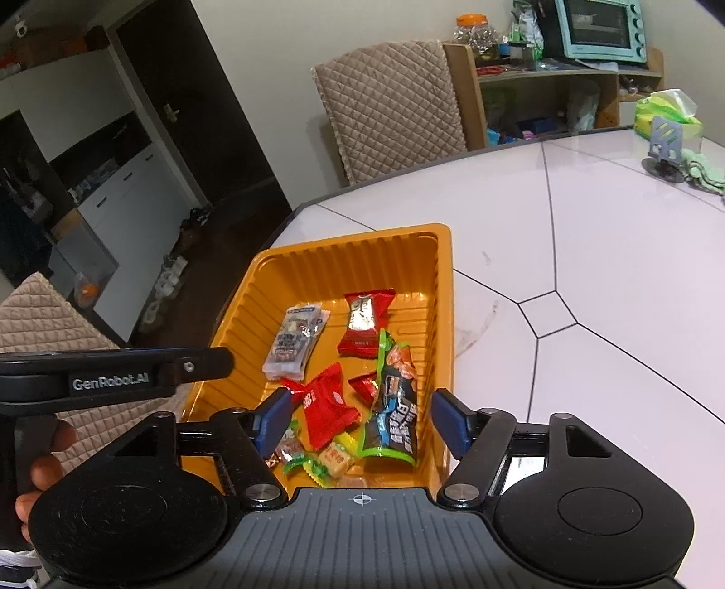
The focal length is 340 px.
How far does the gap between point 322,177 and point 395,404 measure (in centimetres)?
132.6

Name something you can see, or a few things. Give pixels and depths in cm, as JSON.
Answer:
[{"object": "white table", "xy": [589, 236], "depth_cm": 33.2}]

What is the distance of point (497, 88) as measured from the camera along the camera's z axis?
1093 millimetres

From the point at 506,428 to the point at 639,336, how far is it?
0.264m

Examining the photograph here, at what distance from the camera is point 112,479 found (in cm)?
5.0

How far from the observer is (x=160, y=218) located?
2.262 metres

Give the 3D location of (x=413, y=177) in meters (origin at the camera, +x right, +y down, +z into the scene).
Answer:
(0.085, -0.227, 0.532)

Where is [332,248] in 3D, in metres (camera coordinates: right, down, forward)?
(-0.031, -0.066, 0.344)

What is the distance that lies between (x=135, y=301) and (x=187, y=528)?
91.99 inches

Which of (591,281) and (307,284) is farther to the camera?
(307,284)

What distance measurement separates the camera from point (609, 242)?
0.316 meters

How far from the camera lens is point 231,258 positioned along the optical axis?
210.3cm

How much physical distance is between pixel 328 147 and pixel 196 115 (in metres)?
1.918

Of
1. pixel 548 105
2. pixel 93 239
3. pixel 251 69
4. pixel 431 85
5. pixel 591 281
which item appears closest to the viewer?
pixel 591 281

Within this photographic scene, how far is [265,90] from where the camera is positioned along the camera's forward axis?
1.057 meters

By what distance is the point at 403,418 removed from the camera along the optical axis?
237 mm

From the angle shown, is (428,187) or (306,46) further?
(306,46)

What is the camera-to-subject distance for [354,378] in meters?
0.279
